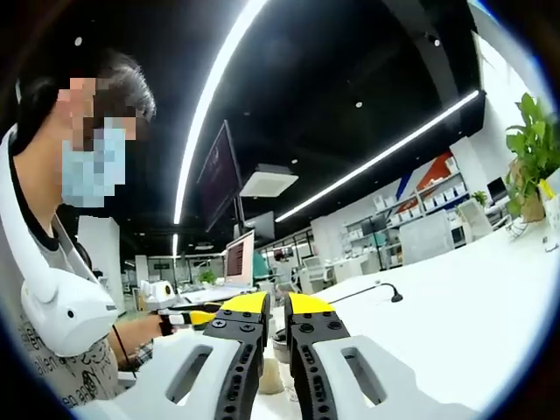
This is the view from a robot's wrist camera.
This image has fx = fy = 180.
is the point at (287, 244) behind the point at (160, 183) depth-wise
True or false? -> True
What's the extra depth of the point at (278, 206) beyond the point at (355, 158) in m? No need to be exact. Just the number. -> 1.4
Compare the point at (333, 96) with the point at (171, 206): which one is closer to the camera? -> point at (333, 96)
From the camera, how far is the point at (303, 182) in m? No need to be exact. Just the number. -> 4.4
Using depth, how far is the point at (303, 182) from the point at (171, 206) in m? No need to be exact. Just the number. -> 3.3
What distance is there between the point at (278, 206) and the point at (287, 244) in m? No need to be exact. Just the number. -> 1.3
Judging from the image, how far is the point at (333, 96) from the point at (355, 158) in m? No need to be exact. Just the number. -> 1.9
